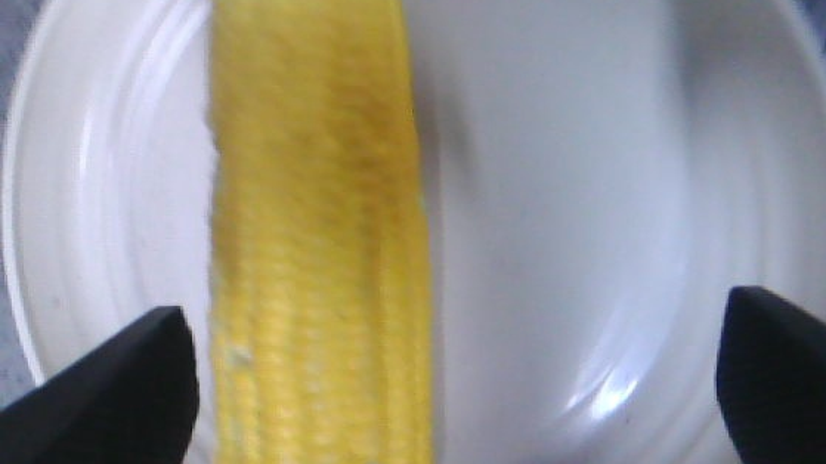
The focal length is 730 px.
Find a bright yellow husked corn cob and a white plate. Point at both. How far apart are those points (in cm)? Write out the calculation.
Bright yellow husked corn cob: at (319, 225), depth ≈ 15.0 cm
White plate: at (639, 141), depth ≈ 17.3 cm
Offset in the image plane ≈ 7.4 cm
Depth offset = 17.3 − 15.0 = 2.3 cm
Straight-line distance = √(offset in the image plane² + depth offset²) = √(7.4² + 2.3²) = 7.7 cm
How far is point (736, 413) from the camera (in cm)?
10.6
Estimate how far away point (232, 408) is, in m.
0.157
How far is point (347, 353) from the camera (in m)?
0.150
